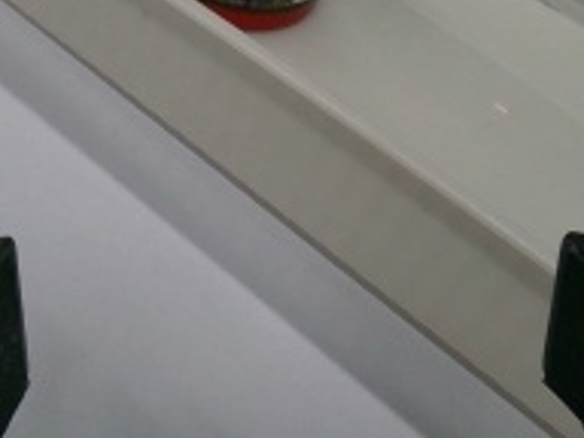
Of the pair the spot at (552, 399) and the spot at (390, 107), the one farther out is the spot at (390, 107).
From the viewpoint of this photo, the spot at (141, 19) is 15.6 cm away.
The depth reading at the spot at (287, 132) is 14.8 cm.
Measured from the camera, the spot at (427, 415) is 14.9 cm away.
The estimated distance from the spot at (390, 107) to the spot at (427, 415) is 9.9 cm.
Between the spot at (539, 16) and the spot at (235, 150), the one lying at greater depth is the spot at (539, 16).
